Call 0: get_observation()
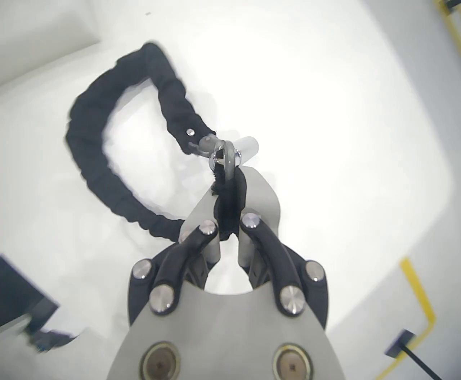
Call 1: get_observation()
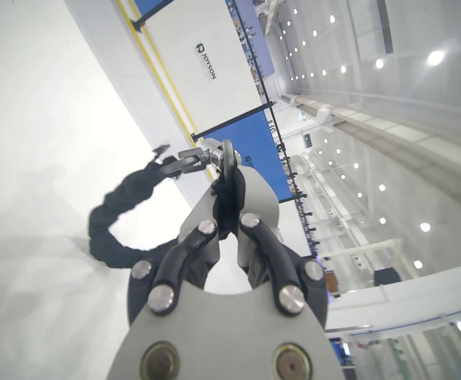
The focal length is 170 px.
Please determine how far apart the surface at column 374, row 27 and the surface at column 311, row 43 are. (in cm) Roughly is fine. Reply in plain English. From the surface at column 374, row 27 to the surface at column 311, row 43 it is 222 cm.
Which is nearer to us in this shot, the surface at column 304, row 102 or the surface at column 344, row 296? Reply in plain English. Depth-wise, of the surface at column 304, row 102 and the surface at column 344, row 296, the nearer is the surface at column 344, row 296.
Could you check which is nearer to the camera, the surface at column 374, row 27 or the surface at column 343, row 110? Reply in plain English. Of the surface at column 374, row 27 and the surface at column 343, row 110, nearest the camera position is the surface at column 374, row 27.
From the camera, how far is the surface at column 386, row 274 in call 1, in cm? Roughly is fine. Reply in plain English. From the lens, the surface at column 386, row 274 in call 1 is about 314 cm away.
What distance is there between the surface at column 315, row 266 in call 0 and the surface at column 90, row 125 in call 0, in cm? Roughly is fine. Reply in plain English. The segment joining the surface at column 315, row 266 in call 0 and the surface at column 90, row 125 in call 0 has a length of 23 cm.
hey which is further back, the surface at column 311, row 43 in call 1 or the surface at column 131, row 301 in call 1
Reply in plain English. In terms of distance to the camera, between the surface at column 311, row 43 in call 1 and the surface at column 131, row 301 in call 1 the larger belongs to the surface at column 311, row 43 in call 1.
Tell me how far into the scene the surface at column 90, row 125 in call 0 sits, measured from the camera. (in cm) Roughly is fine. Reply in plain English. The z-distance from the camera to the surface at column 90, row 125 in call 0 is 17 cm.
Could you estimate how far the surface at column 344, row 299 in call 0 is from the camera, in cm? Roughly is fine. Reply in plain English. The surface at column 344, row 299 in call 0 sits 27 cm from the camera.
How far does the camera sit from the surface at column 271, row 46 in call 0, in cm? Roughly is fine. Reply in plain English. Looking through the camera, the surface at column 271, row 46 in call 0 is about 20 cm away.
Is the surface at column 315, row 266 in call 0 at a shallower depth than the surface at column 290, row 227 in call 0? Yes
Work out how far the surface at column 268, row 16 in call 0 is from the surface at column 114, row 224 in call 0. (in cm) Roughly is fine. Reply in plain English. The straight-line distance between the surface at column 268, row 16 in call 0 and the surface at column 114, row 224 in call 0 is 32 cm.
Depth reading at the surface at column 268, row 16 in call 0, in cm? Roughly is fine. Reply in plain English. Along the camera's viewing axis, the surface at column 268, row 16 in call 0 is 20 cm out.
